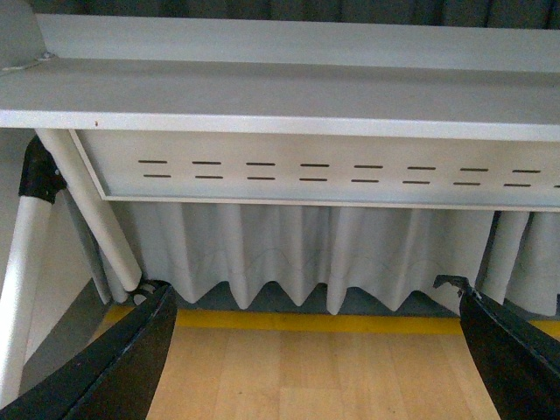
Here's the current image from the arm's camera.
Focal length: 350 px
What's the range from the camera to pixel (209, 185)? A rough figure will do. I'd estimate 23in.
What's the range from the camera to pixel (75, 318)? A rough figure will do. I'd estimate 27in.
What's the range from the camera to pixel (288, 332)? A rough figure will do. I'd estimate 31in.
What's the range from the camera to pixel (441, 170)? A rough figure will do. I'd estimate 23in.
What's the range from the camera to pixel (374, 158)? A rough figure will do. I'd estimate 22in.
